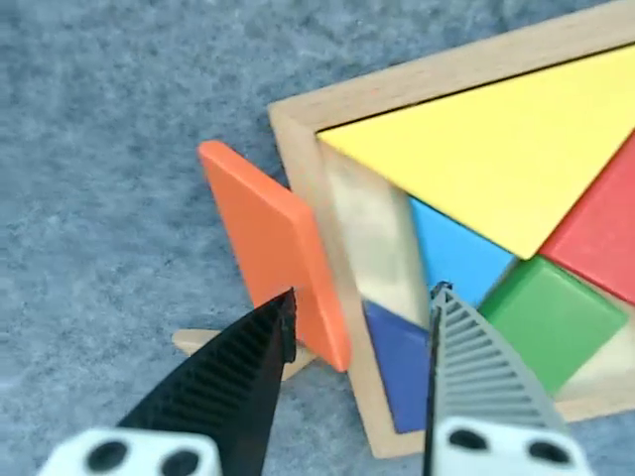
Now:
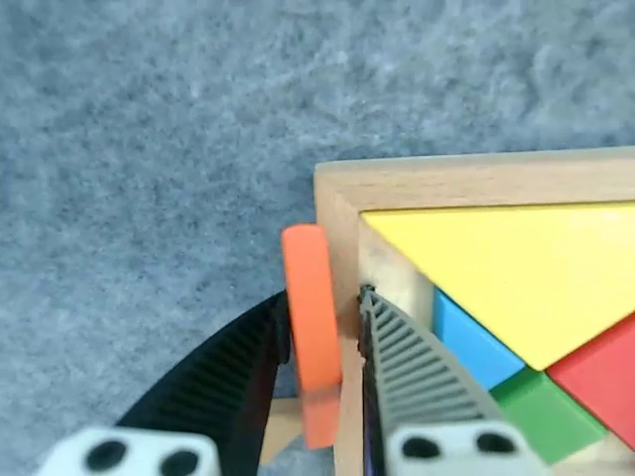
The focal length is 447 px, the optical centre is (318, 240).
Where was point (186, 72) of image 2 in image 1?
out of view
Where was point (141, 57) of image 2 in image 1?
out of view
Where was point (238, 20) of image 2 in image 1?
out of view
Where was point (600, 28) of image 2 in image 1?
out of view
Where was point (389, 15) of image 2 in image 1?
out of view
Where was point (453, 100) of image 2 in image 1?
[436, 29]
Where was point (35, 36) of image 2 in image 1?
out of view
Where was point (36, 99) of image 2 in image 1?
out of view
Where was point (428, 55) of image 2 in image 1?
out of view
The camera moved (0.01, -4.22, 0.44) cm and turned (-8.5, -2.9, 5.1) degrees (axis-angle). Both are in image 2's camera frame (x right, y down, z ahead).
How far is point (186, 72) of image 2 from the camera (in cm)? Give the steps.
Match in image 1: out of view, so can't triangulate
Estimated depth ≈ 9.8 cm
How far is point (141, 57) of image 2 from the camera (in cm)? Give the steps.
Match in image 1: out of view, so can't triangulate
Estimated depth ≈ 9.7 cm
